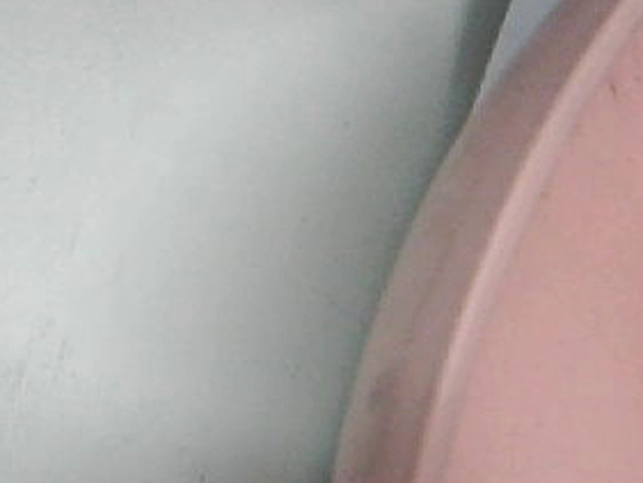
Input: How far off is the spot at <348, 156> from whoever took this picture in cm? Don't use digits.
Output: twenty-three centimetres
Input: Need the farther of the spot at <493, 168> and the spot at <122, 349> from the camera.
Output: the spot at <122, 349>
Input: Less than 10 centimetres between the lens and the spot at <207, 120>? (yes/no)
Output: no
